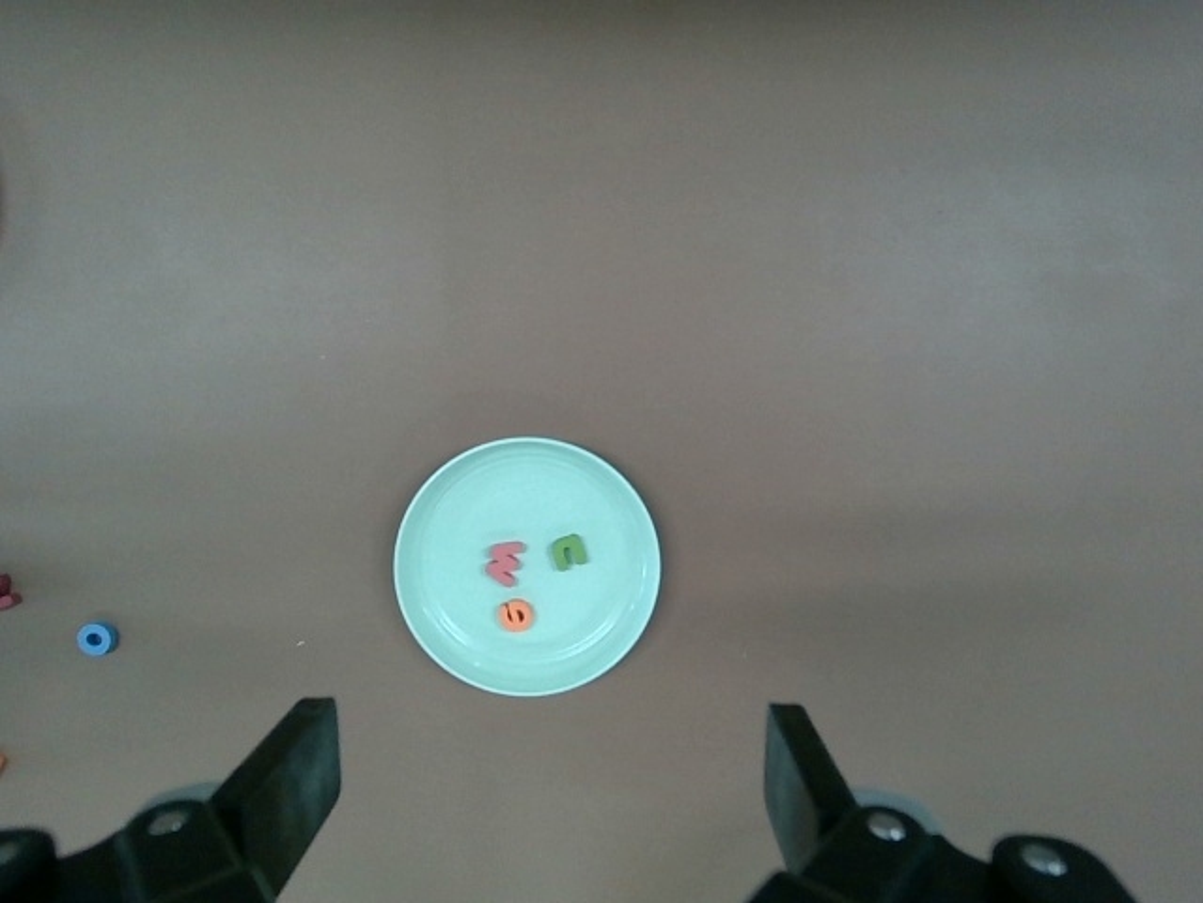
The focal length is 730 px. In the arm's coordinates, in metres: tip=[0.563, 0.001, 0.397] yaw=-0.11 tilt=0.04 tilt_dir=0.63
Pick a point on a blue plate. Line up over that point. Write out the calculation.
Blue plate: at (546, 497)
Spot straight below the gripper: (571, 488)
Gap right in the picture: about -0.019 m
Gap up in the picture: about -0.007 m
Picture right, in the arm's axes = (cos(yaw), sin(yaw)) = (cos(-0.11), sin(-0.11)) = (0.994, -0.110)
Picture up, in the arm's axes = (-sin(yaw), cos(yaw)) = (0.110, 0.994)
Move = gap right * picture right + gap up * picture up = -0.019 * (0.994, -0.110) + (-0.007) * (0.110, 0.994) = (-0.020, -0.005) m
New position = tip + move = (0.563, 0.001) + (-0.020, -0.005) = (0.543, -0.004) m
Distance to move = sqrt((-0.020)^2 + (-0.005)^2) = 0.021 m
Lined up before the move (within 0.02 m)? 0.021 >= 0.02, so no
